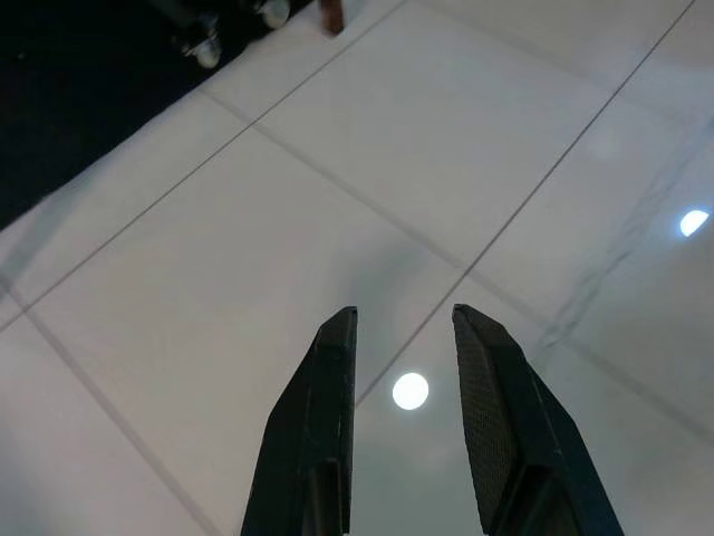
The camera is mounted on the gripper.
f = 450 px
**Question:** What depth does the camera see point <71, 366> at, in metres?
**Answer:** 0.715 meters

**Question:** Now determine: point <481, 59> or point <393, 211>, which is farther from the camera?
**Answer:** point <481, 59>

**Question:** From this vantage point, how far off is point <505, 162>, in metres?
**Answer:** 0.815 meters

